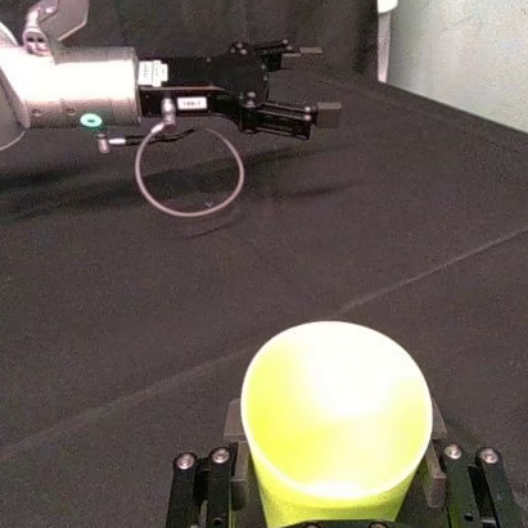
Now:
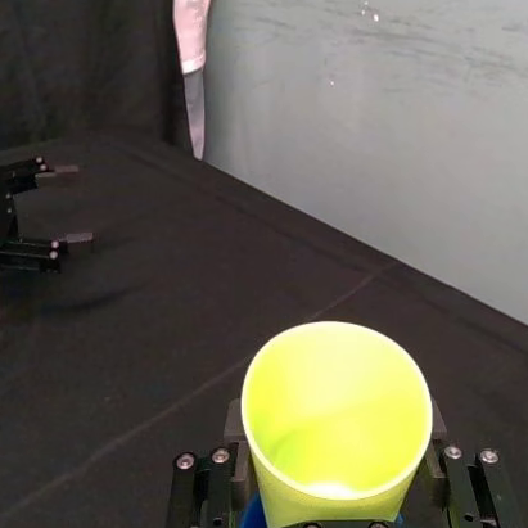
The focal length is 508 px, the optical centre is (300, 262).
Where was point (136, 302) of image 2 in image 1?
[360, 194]
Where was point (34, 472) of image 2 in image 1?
[288, 312]
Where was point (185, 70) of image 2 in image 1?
[380, 9]
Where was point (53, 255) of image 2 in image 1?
[307, 117]
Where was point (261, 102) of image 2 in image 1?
[452, 44]
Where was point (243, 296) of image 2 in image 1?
[470, 195]
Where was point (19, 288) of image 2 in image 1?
[247, 177]
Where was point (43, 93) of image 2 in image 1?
[251, 25]
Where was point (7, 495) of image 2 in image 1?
[267, 326]
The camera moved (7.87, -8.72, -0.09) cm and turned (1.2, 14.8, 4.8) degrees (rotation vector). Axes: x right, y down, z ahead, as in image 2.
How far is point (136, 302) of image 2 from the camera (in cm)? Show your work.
Match in image 1: (360, 194)
Lens distortion: small
With the camera's turn undone = (360, 194) rotated by (-1.2, -14.8, -4.8) degrees = (223, 205)
Shift in y = 205 − 302 = -97 px
Pixels from centre = 205 − 262 = -57 px
Depth = (focal length × move down − pixels from centre × move ahead) ÷ shift = (508 × (-8.72) − (-57) × (-0.09)) ÷ (-97) = (-4429.76 − 5.13) ÷ (-97) = -4434.89 ÷ (-97) = 45.7 cm
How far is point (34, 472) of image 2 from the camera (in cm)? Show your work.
Match in image 1: (288, 312)
Lens distortion: small
With the camera's turn undone = (288, 312) rotated by (-1.2, -14.8, -4.8) degrees = (158, 332)
Shift in y = 332 − 472 = -140 px
Pixels from centre = 332 − 262 = 70 px
Depth = (focal length × move down − pixels from centre × move ahead) ÷ shift = (508 × (-8.72) − 70 × (-0.09)) ÷ (-140) = (-4429.76 − (-6.3)) ÷ (-140) = -4423.46 ÷ (-140) = 31.6 cm
